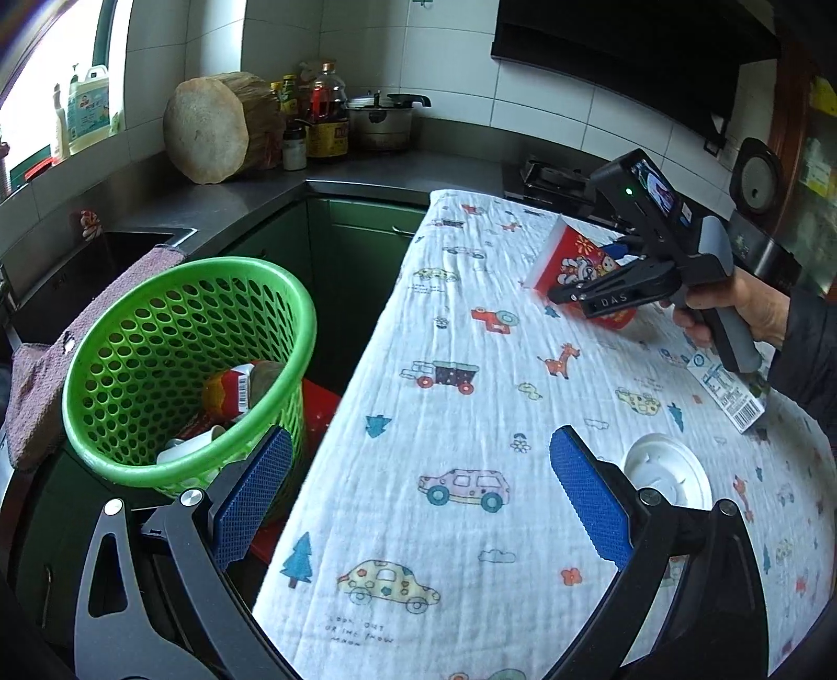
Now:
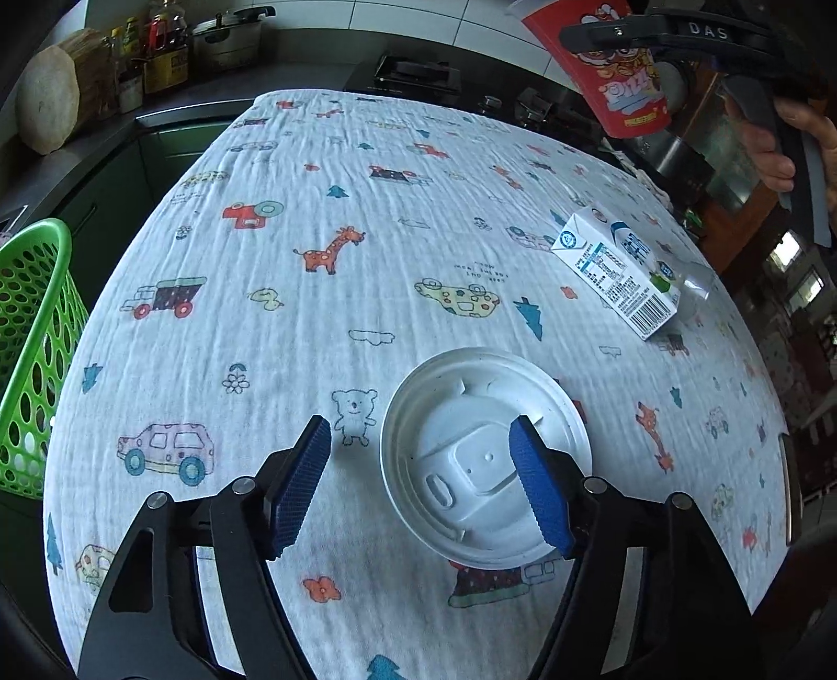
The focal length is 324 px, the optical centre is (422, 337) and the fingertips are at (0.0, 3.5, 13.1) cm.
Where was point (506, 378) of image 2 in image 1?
[670, 454]
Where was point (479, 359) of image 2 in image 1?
[659, 441]
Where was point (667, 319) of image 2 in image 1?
[757, 417]
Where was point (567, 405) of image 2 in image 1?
[701, 473]
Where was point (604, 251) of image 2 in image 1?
[721, 369]
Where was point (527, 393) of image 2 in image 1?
[679, 464]
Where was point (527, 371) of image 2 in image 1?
[681, 450]
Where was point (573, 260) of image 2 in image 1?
[700, 375]
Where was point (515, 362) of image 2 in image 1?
[676, 444]
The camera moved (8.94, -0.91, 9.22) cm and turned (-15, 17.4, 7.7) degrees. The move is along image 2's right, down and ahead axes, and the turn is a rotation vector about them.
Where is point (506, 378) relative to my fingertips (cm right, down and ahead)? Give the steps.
In image 1: (670, 454)
Lens distortion: too large to triangulate
Depth by eye ~ 15.2 cm
Right of the camera ~ 4.1 cm
Down from the camera ~ 2.0 cm
From the fingertips = (right, down, depth) - fingertips = (4.1, 2.0, 15.2) - (0.0, 3.5, 13.1) = (4.1, -1.5, 2.1) cm
Would closing now pinch that exact spot? no
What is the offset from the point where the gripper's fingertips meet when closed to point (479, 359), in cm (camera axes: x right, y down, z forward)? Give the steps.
In image 1: (659, 441)
Lens distortion: too large to triangulate
Depth by eye ~ 14.8 cm
Right of the camera = (x - centre x) * depth / focal length = (479 - 422) * 14.8 / 324 = 2.6 cm
Down from the camera = (y - centre y) * depth / focal length = (359 - 337) * 14.8 / 324 = 1.0 cm
From the fingertips = (right, down, depth) - fingertips = (2.6, 1.0, 14.8) - (0.0, 3.5, 13.1) = (2.6, -2.5, 1.7) cm
Would closing now pinch that exact spot? no
